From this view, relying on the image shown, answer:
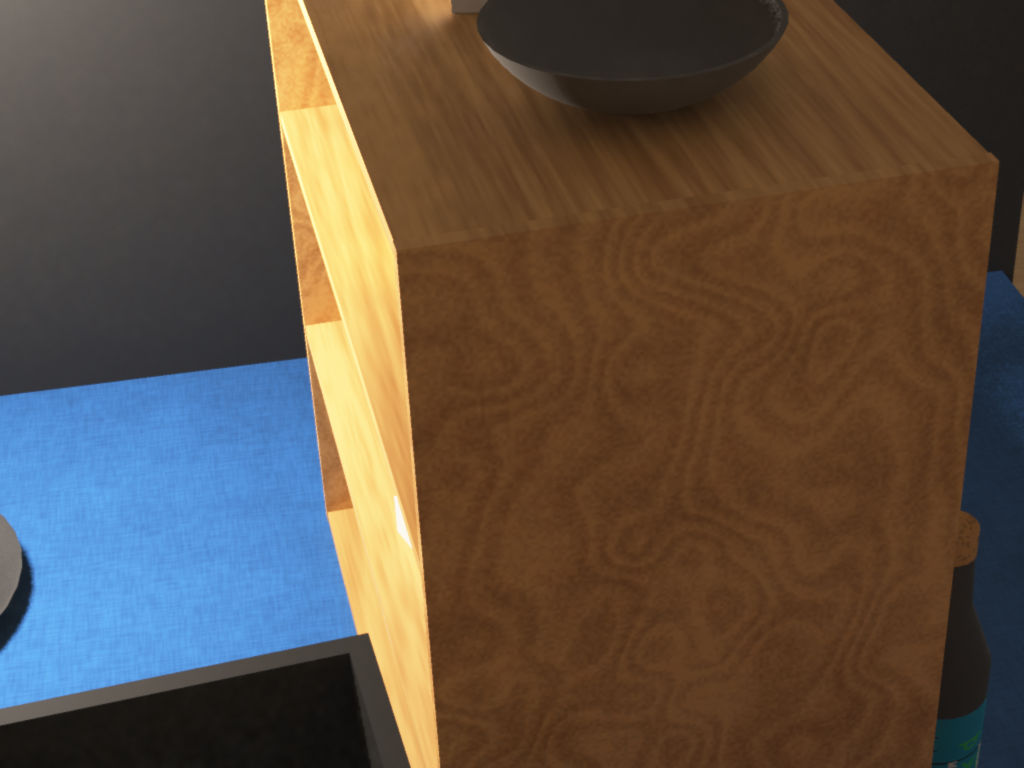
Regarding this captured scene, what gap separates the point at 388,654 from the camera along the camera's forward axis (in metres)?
1.297

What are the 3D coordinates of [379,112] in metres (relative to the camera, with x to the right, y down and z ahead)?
(-0.060, -0.123, 0.853)

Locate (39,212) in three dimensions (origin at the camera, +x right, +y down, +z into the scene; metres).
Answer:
(-0.382, -0.139, 1.521)

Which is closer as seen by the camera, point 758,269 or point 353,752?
point 758,269

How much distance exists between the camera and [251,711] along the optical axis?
106.1cm

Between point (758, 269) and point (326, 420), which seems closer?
point (758, 269)

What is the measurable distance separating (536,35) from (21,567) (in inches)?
26.67

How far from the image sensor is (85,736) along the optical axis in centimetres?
103.9

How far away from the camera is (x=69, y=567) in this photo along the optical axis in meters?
1.406

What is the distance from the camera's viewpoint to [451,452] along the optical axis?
802mm

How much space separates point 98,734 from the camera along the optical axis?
1040 millimetres

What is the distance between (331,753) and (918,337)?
45.4 cm

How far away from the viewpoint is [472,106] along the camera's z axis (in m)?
0.855

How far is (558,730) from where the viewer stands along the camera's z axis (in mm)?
904

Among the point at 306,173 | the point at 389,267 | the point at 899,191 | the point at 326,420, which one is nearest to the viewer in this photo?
the point at 899,191

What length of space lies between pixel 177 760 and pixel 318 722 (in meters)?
0.082

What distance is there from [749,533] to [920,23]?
824 millimetres

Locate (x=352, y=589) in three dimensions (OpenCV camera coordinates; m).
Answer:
(-0.115, 0.148, 1.358)

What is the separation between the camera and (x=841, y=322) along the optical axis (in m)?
0.813

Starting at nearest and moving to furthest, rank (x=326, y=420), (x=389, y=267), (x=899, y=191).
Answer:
1. (x=899, y=191)
2. (x=389, y=267)
3. (x=326, y=420)

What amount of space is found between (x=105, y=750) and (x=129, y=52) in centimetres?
62.4

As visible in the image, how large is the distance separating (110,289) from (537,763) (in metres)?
0.788
